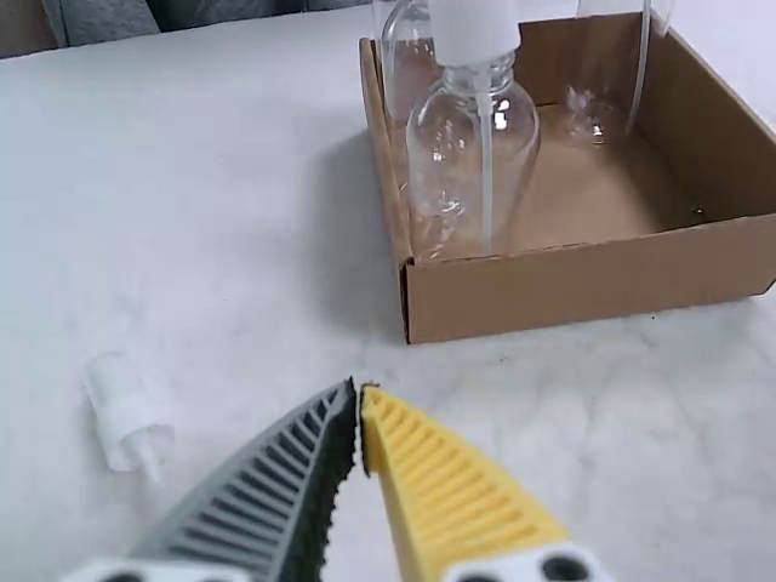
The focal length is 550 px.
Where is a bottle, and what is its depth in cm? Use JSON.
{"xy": [467, 102], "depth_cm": 15.1}
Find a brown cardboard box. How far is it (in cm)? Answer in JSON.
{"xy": [615, 218], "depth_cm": 25.2}
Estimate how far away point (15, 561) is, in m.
0.17
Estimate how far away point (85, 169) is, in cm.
29.2
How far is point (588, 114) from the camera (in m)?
0.29
